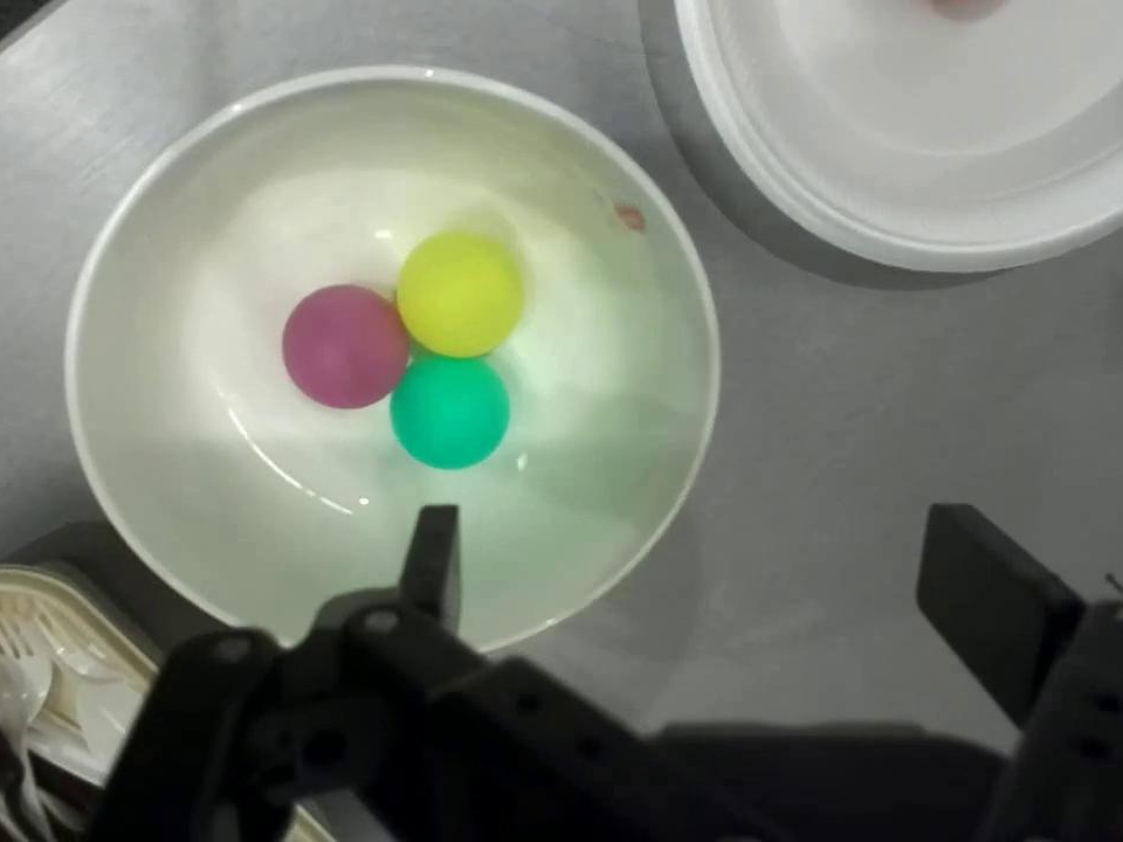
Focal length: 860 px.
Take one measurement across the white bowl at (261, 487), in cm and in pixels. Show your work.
Physical size ≈ 17.6 cm
Edge pixels: (67, 346), (718, 365)
Apparent size = √((718 − 67)² + (365 − 346)²) = 651 px
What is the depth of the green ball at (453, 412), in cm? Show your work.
Physical size ≈ 3.9 cm
Edge pixels: (390, 409), (509, 416)
Apparent size = √((509 − 390)² + (416 − 409)²) = 119 px
Depth = focal length × physical size / apparent size = 860 × 3.9 / 119 = 28.2 cm
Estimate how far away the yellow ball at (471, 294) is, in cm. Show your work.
Physical size ≈ 3.9 cm
Edge pixels: (395, 294), (522, 294)
Apparent size = 522 − 395 = 127 px
Depth = focal length × physical size / apparent size = 860 × 3.9 / 127 = 26.4 cm
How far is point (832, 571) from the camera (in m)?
0.384
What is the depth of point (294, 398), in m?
0.302
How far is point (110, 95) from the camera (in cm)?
26.5
